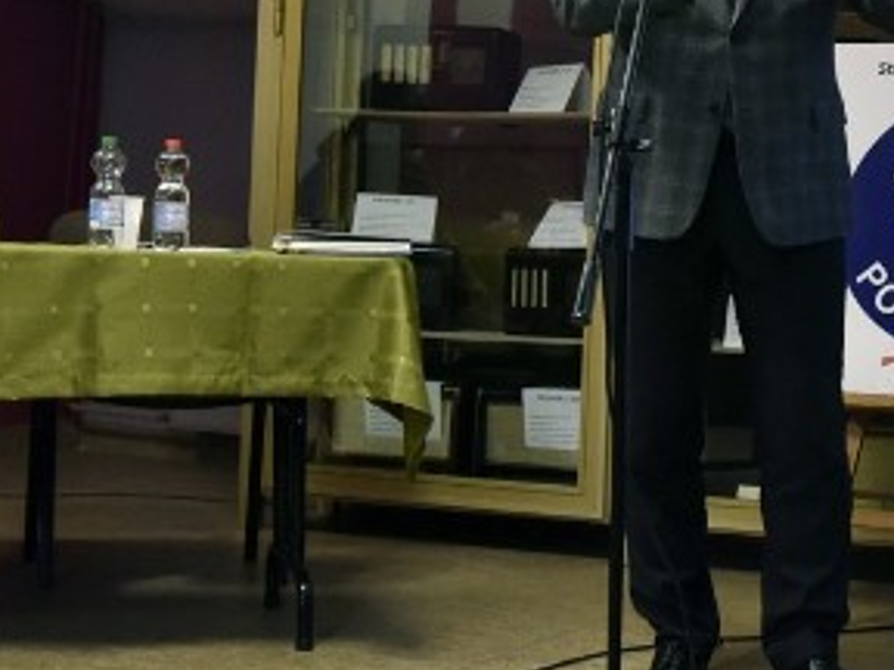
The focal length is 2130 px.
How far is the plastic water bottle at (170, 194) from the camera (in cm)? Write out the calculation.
Opposite edges: (170, 137), (170, 249)
Actual size ≈ 19.9 cm
Size in pixels = 249 − 137 = 112 px
Depth = focal length × actual size / size in pixels = 2130 × 19.9 / 112 = 378.5 cm
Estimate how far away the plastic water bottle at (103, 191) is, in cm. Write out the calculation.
Opposite edges: (108, 134), (104, 246)
Actual size ≈ 19.1 cm
Size in pixels = √((108 − 104)² + (246 − 134)²) = 112 px
Depth = focal length × actual size / size in pixels = 2130 × 19.1 / 112 = 363.2 cm
